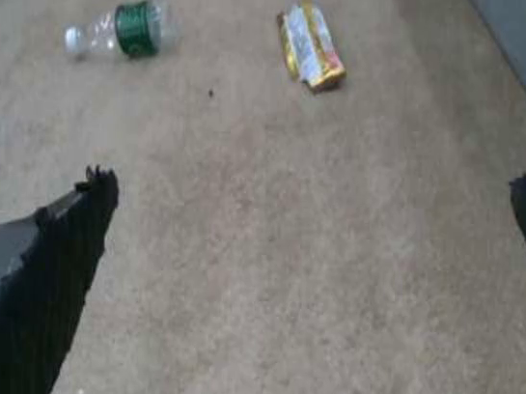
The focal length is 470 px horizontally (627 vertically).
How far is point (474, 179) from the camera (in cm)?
53.1
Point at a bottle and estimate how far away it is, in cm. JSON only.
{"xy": [137, 29], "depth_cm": 74.1}
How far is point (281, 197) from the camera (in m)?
0.54
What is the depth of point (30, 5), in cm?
96.0
